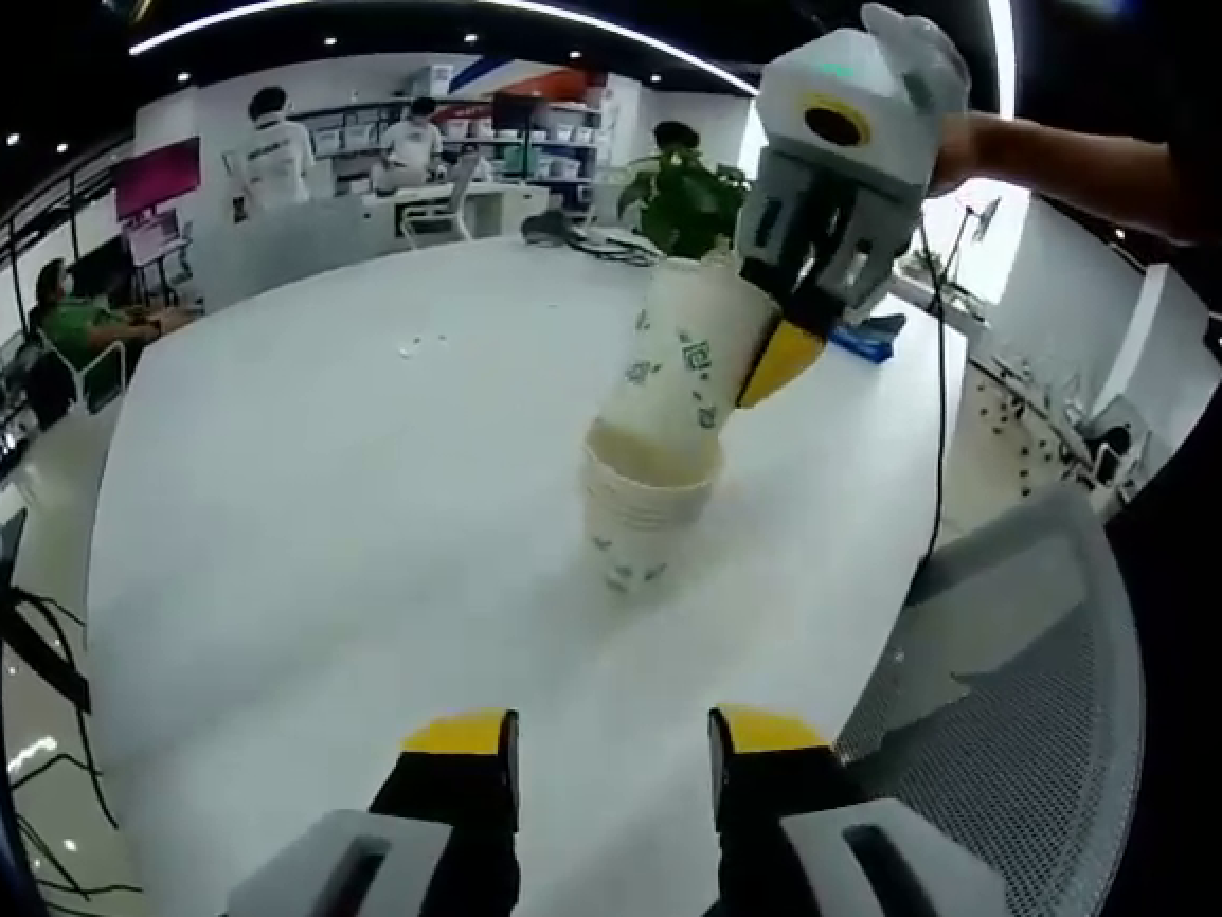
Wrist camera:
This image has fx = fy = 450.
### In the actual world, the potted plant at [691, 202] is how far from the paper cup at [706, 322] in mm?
Best guess: 679 mm.

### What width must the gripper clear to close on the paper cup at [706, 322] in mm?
The paper cup at [706, 322]: about 54 mm.

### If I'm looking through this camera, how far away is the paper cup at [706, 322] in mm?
The camera is 178 mm from the paper cup at [706, 322].

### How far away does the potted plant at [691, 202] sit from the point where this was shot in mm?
667 mm.

